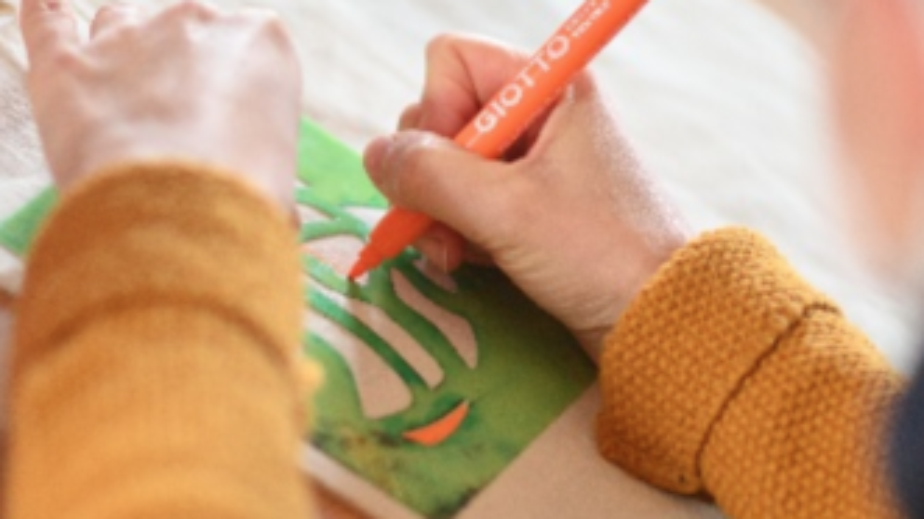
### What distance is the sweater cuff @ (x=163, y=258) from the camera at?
64.5 cm

